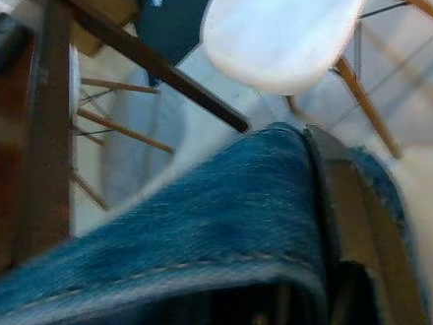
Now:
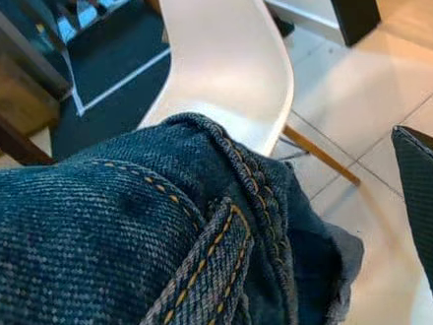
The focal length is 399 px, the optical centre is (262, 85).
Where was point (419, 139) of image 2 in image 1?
on the gripper
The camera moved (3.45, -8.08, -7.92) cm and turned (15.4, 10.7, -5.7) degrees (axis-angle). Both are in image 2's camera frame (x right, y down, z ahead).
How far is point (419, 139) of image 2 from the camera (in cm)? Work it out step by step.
Same point in image 1: it moves with the camera, so can't triangulate
Depth ≈ 9.9 cm
